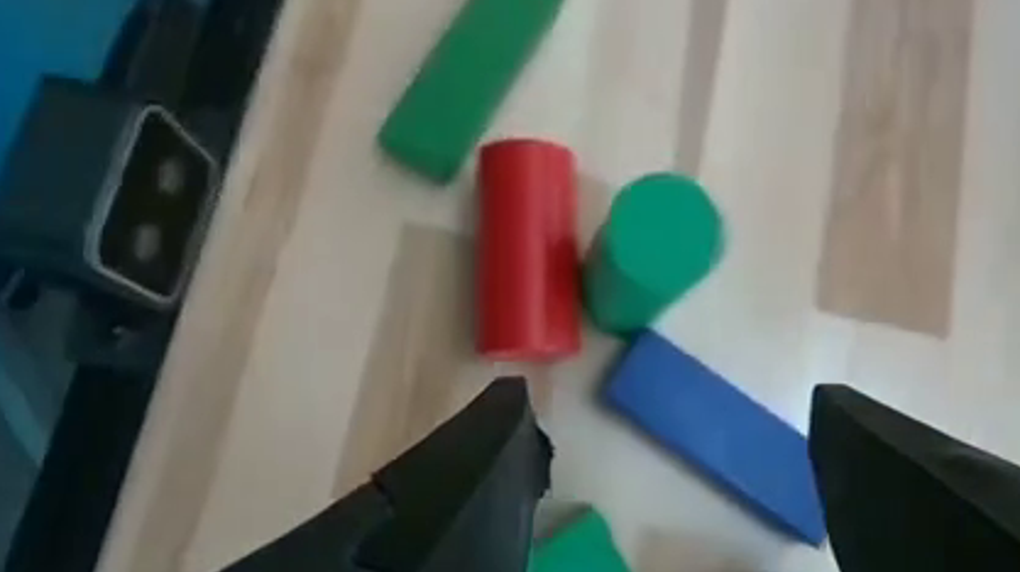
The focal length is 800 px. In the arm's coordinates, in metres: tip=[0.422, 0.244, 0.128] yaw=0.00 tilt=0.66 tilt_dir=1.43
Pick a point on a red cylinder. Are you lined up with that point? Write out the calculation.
Red cylinder: at (529, 277)
Where the gripper would land if lowered vertically: (594, 469)
Error right in the image ≈ -0.021 m
Error up in the image ≈ 0.048 m
Image right, in the arm's axes = (cos(yaw), sin(yaw)) = (cos(0.00), sin(0.00)) = (1.000, 0.000)
Image up, in the arm's axes = (-sin(yaw), cos(yaw)) = (0.000, 1.000)
Move = error right × image right + error up × image up = -0.021 × (1.000, 0.000) + 0.048 × (0.000, 1.000) = (-0.021, 0.048) m
Target = tip + move = (0.422, 0.244) + (-0.021, 0.048) = (0.401, 0.292) m
Length of the move = √((-0.021)² + 0.048²) = 0.052 m
Lined up (within 0.02 m)? 0.052 ≥ 0.02, so no
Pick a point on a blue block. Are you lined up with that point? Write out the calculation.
Blue block: at (666, 392)
Where the gripper would land if lowered vertically: (594, 469)
Error right in the image ≈ 0.018 m
Error up in the image ≈ 0.020 m
Image right, in the arm's axes = (cos(yaw), sin(yaw)) = (cos(0.00), sin(0.00)) = (1.000, 0.000)
Image up, in the arm's axes = (-sin(yaw), cos(yaw)) = (0.000, 1.000)
Move = error right × image right + error up × image up = 0.018 × (1.000, 0.000) + 0.020 × (0.000, 1.000) = (0.018, 0.020) m
Target = tip + move = (0.422, 0.244) + (0.018, 0.020) = (0.440, 0.264) m
Length of the move = √(0.018² + 0.020²) = 0.027 m
Lined up (within 0.02 m)? 0.027 ≥ 0.02, so no
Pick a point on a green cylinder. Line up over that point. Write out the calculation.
Green cylinder: at (654, 253)
Where the gripper would land if lowered vertically: (594, 469)
Error right in the image ≈ 0.007 m
Error up in the image ≈ 0.046 m
Image right, in the arm's axes = (cos(yaw), sin(yaw)) = (cos(0.00), sin(0.00)) = (1.000, 0.000)
Image up, in the arm's axes = (-sin(yaw), cos(yaw)) = (0.000, 1.000)
Move = error right × image right + error up × image up = 0.007 × (1.000, 0.000) + 0.046 × (0.000, 1.000) = (0.007, 0.046) m
Target = tip + move = (0.422, 0.244) + (0.007, 0.046) = (0.429, 0.290) m
Length of the move = √(0.007² + 0.046²) = 0.047 m
Lined up already (within 0.02 m)? 0.047 ≥ 0.02, so no
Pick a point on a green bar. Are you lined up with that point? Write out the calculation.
Green bar: at (470, 69)
Where the gripper would land if lowered vertically: (594, 469)
Error right in the image ≈ -0.040 m
Error up in the image ≈ 0.116 m
Image right, in the arm's axes = (cos(yaw), sin(yaw)) = (cos(0.00), sin(0.00)) = (1.000, 0.000)
Image up, in the arm's axes = (-sin(yaw), cos(yaw)) = (0.000, 1.000)
Move = error right × image right + error up × image up = -0.040 × (1.000, 0.000) + 0.116 × (0.000, 1.000) = (-0.040, 0.116) m
Target = tip + move = (0.422, 0.244) + (-0.040, 0.116) = (0.382, 0.360) m
Length of the move = √((-0.040)² + 0.116²) = 0.123 m
Lined up (within 0.02 m)? 0.123 ≥ 0.02, so no
